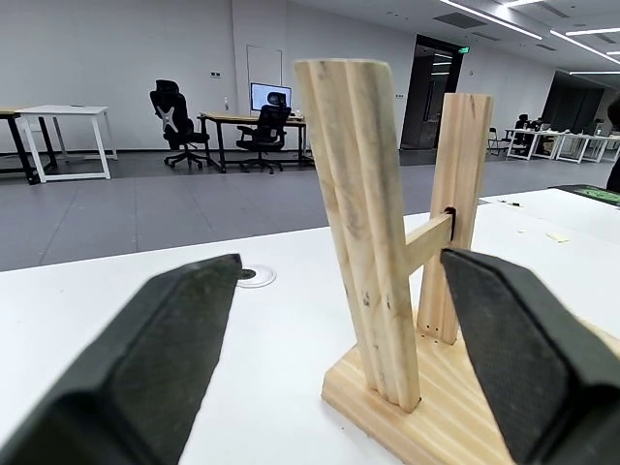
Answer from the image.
The spot at pixel (453, 95) sits 0.206 metres from the camera.
The picture puts the spot at pixel (96, 291) at a depth of 0.365 metres.
The camera's distance to the spot at pixel (152, 330) comes out to 0.057 metres.
